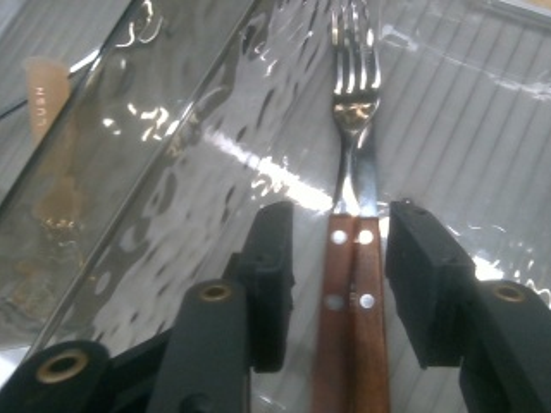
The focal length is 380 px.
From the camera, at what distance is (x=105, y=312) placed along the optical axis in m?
0.130

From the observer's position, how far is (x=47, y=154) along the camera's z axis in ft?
0.422

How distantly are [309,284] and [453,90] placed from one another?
12.3cm

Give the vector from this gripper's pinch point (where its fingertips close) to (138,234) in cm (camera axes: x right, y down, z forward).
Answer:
(-6.3, 0.3, 1.6)

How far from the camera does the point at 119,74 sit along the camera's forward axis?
0.462ft

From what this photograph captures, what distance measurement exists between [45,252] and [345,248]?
11.7cm

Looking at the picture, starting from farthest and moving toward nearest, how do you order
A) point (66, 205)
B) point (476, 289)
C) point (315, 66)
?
1. point (315, 66)
2. point (66, 205)
3. point (476, 289)

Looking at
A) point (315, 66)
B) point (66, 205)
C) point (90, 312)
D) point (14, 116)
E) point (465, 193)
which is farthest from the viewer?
point (14, 116)

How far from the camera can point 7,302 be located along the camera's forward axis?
0.141m

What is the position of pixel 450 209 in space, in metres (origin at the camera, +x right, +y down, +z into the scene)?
(0.083, 0.001, 0.171)

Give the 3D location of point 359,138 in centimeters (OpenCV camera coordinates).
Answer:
(4.2, -3.4, 18.4)

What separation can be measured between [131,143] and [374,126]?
0.373 ft

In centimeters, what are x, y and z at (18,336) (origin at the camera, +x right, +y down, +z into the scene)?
(-9.9, 5.0, 15.3)

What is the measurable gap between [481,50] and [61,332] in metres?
0.219

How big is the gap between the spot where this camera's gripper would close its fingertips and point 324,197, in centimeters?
7.4

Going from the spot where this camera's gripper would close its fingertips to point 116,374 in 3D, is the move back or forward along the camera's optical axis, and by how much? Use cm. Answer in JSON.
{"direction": "back", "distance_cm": 4.9}

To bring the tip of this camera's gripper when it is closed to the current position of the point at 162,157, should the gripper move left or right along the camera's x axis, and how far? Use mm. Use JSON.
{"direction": "left", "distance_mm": 54}

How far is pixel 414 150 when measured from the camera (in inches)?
7.12

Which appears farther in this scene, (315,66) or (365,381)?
(315,66)

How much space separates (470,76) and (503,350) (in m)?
0.174

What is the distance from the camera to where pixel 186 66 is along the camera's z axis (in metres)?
0.172

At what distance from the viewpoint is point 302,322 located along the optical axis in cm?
17.1

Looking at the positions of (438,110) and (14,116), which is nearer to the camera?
(438,110)

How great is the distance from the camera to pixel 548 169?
0.166m

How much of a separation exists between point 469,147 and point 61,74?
0.211m

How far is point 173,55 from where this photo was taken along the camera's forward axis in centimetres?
16.1

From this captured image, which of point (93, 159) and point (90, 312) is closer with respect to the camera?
point (90, 312)
